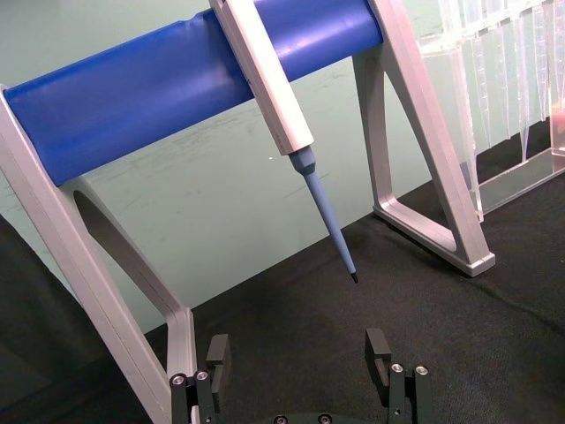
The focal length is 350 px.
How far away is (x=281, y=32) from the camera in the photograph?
9.98 inches

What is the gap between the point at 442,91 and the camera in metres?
0.78

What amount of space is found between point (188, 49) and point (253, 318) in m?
0.26

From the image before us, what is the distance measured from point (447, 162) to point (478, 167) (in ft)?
0.70

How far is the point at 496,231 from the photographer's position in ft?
1.10

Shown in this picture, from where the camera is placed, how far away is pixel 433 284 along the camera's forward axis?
0.31 metres

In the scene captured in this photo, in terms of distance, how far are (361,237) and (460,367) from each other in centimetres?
19.5

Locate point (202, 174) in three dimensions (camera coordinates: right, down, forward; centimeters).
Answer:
(-15.3, -6.1, 65.7)

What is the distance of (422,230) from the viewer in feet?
1.18

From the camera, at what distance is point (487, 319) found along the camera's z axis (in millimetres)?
257

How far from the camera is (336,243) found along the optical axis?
0.842ft

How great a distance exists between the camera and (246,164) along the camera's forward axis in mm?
678

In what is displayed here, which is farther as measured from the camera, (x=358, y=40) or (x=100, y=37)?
(x=100, y=37)

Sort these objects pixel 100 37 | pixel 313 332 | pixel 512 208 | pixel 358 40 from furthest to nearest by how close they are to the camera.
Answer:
pixel 100 37, pixel 512 208, pixel 313 332, pixel 358 40

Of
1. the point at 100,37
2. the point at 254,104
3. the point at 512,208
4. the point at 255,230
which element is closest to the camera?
the point at 512,208

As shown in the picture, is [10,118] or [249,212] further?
[249,212]

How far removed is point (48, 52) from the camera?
54.2 centimetres

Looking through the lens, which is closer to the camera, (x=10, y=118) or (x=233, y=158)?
(x=10, y=118)

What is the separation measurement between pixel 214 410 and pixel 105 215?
225 millimetres

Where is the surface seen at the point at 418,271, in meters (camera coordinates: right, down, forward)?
(0.127, 0.061, 0.328)

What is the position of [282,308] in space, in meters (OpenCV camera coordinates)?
(-0.001, 0.104, 0.354)

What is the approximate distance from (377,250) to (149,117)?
0.26 m

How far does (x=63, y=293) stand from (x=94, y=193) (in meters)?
0.39
